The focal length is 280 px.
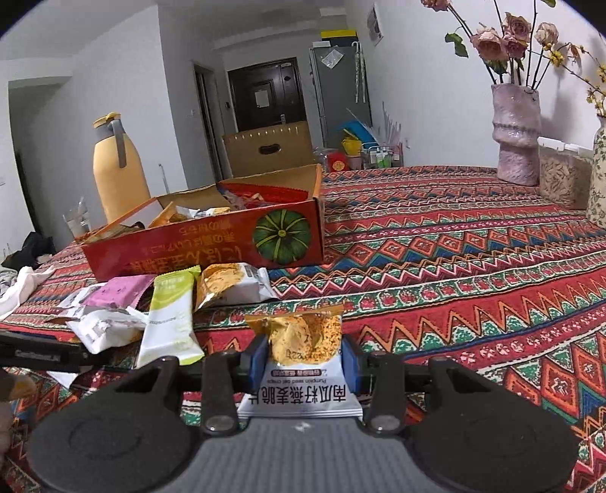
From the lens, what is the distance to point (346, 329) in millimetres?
198

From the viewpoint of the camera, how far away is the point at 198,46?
8.806 feet

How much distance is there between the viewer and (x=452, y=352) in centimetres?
15.9

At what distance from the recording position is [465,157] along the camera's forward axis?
96.6 centimetres

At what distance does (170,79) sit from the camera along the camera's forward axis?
6.994 feet

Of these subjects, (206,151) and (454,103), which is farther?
(206,151)

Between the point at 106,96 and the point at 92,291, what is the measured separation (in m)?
3.195

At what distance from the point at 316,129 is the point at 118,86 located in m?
3.192

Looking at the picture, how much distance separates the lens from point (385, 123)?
6.893 feet

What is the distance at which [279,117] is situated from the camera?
4.201 meters

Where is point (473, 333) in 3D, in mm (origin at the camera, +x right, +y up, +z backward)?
(118, -42, -168)

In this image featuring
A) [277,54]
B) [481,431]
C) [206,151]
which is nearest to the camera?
[481,431]

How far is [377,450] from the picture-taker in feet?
0.157

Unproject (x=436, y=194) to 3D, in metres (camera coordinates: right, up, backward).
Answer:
(0.234, 0.140, -0.448)

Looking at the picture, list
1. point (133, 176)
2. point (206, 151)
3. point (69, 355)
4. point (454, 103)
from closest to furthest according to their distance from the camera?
point (69, 355) < point (133, 176) < point (454, 103) < point (206, 151)

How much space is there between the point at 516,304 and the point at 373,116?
9.496ft

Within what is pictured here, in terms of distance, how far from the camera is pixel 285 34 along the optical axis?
3320 millimetres

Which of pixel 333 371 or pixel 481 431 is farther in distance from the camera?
pixel 333 371

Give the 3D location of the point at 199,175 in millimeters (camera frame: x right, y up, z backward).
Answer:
(-1197, 1124, -2946)

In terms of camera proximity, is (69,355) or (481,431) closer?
(481,431)

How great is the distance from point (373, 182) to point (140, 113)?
111.72 inches

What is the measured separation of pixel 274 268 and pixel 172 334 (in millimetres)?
134

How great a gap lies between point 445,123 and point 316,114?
3.680 meters
